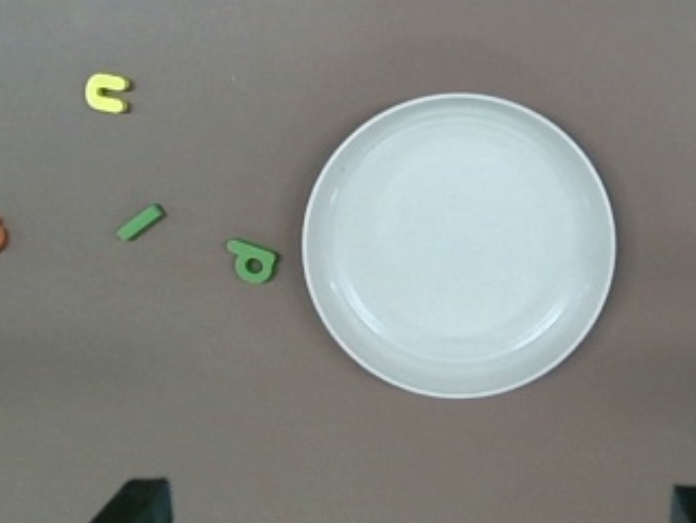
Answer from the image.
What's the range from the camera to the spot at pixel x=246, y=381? It's 60.2 centimeters away.
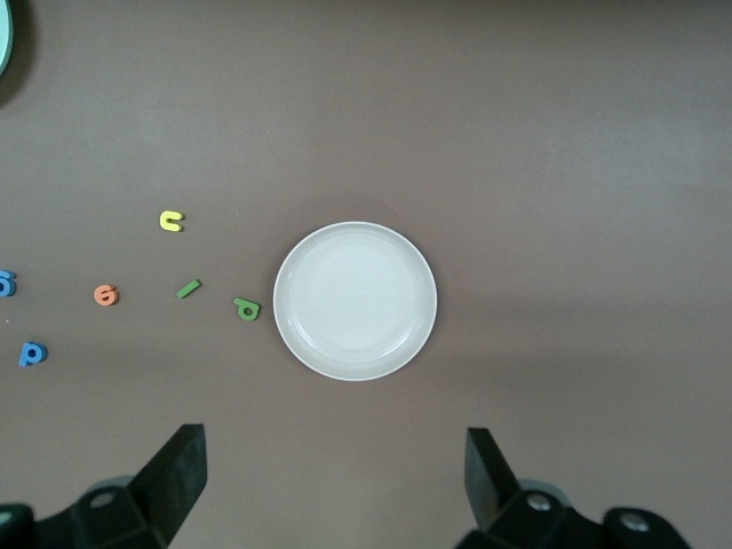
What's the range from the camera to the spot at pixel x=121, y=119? It's 52.4 centimeters away.
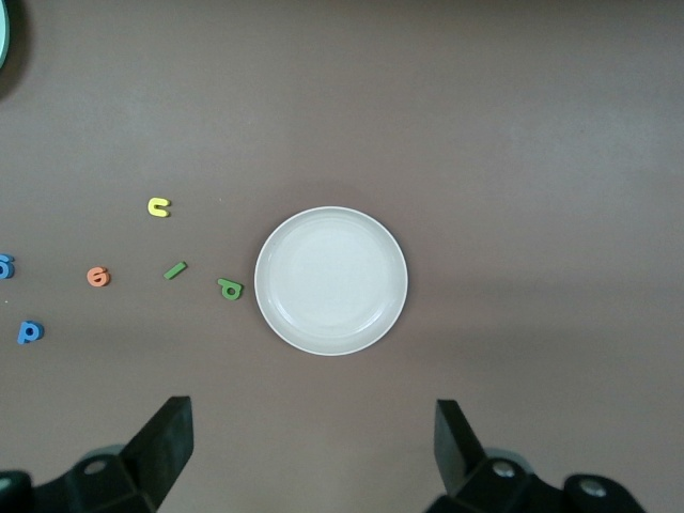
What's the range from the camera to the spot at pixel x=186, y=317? It's 56.8 centimeters away.
